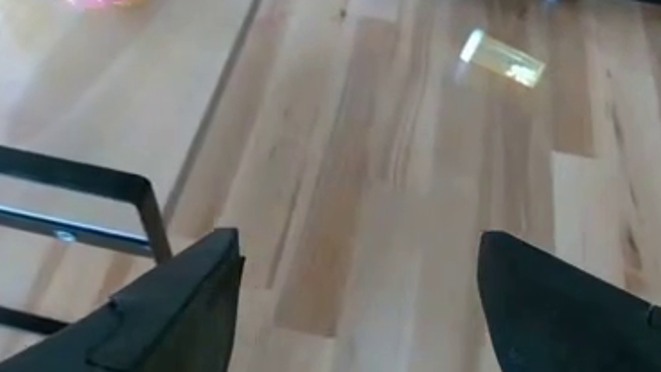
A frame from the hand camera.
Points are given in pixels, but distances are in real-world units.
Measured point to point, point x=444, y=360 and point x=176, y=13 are 9.5 in apart.
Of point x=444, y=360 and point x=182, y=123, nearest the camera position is point x=182, y=123.
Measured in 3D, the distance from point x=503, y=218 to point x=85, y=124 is 10.9 in.
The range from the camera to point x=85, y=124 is 9.5 in.
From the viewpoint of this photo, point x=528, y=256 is 3.7 in away.
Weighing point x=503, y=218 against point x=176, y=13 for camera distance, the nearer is point x=176, y=13.
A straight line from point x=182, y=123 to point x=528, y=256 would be 7.1 in long.
